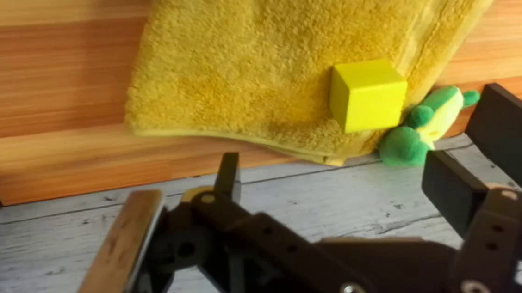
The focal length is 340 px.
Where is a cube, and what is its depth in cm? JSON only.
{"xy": [367, 92], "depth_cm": 17.3}
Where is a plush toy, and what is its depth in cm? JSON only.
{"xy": [406, 144], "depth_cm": 21.7}
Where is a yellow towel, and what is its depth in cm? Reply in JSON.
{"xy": [258, 21], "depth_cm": 16.6}
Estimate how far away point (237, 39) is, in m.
0.166
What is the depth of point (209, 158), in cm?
21.8
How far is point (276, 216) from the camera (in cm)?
20.0
